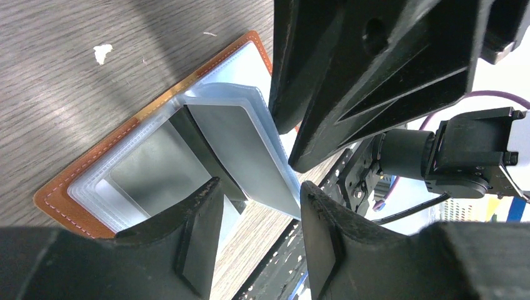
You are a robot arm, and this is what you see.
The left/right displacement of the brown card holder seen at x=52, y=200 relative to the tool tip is 92 mm left.
